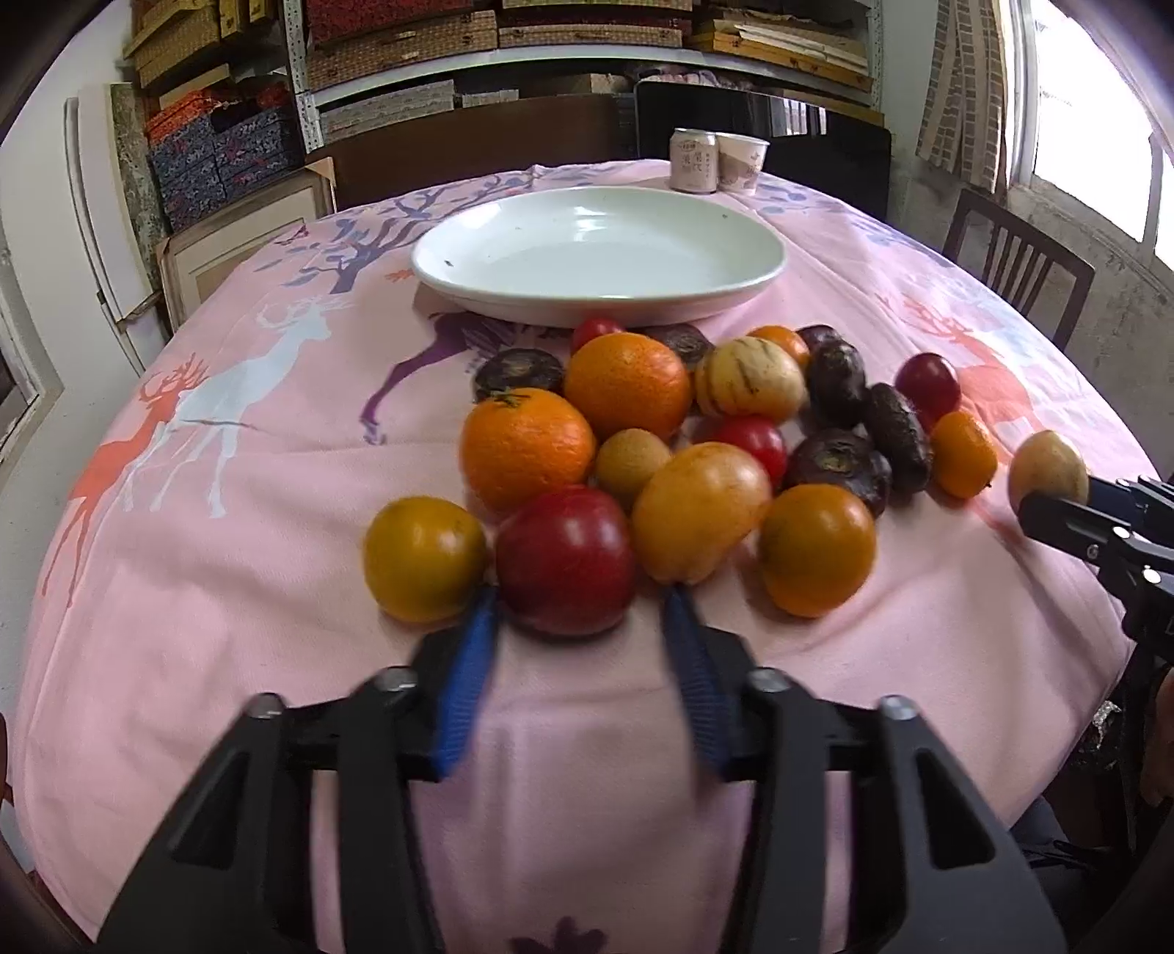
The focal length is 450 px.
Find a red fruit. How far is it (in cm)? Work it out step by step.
Pixel: (566, 558)
Edge pixels: (548, 493), (585, 636)
Apparent span = √((585 − 548)² + (636 − 493)²) = 148 px
Physical span ≈ 3.8 cm
Distance = focal length × physical span / apparent span = 450 × 3.8 / 148 = 11.6 cm
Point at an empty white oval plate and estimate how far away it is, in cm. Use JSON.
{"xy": [599, 257], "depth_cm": 30.1}
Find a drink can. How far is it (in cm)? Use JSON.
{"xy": [694, 160], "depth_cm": 46.1}
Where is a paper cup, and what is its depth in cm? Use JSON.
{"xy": [742, 164], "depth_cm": 46.1}
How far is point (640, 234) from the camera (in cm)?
33.6
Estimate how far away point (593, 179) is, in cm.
53.5
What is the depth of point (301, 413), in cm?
20.3
